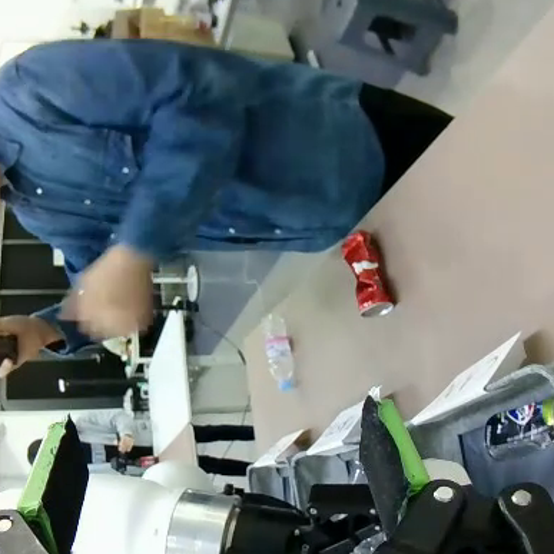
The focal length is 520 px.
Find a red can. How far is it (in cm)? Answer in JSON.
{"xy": [360, 251], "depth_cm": 77.9}
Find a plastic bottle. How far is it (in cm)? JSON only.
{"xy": [279, 358], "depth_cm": 112.6}
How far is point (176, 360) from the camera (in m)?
2.309
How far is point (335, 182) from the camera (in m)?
0.800
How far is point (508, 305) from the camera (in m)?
0.523
